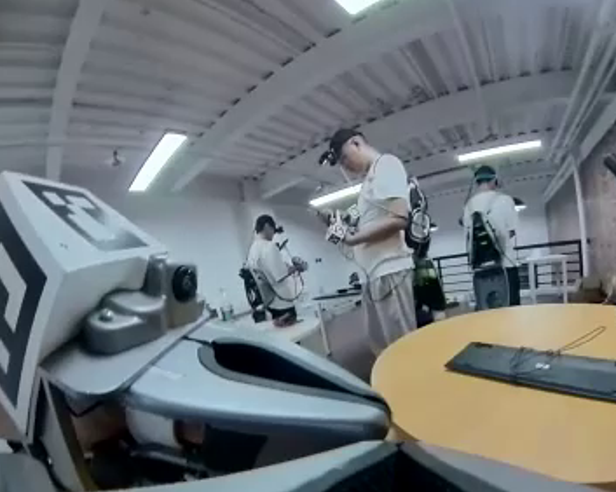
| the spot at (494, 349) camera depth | 1.6 feet |
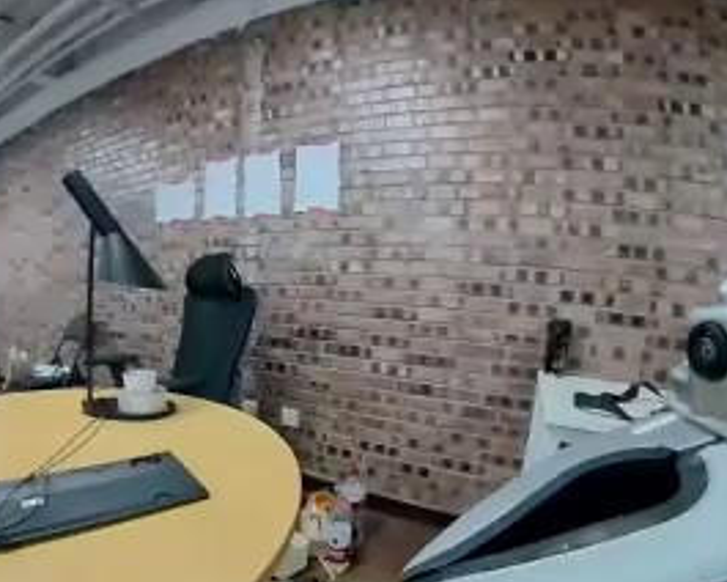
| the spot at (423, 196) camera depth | 5.9 feet |
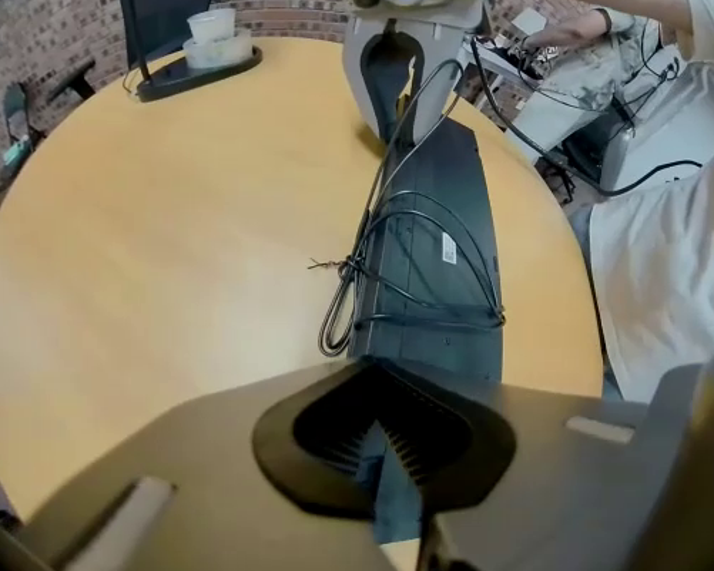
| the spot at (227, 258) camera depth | 0.5 feet |
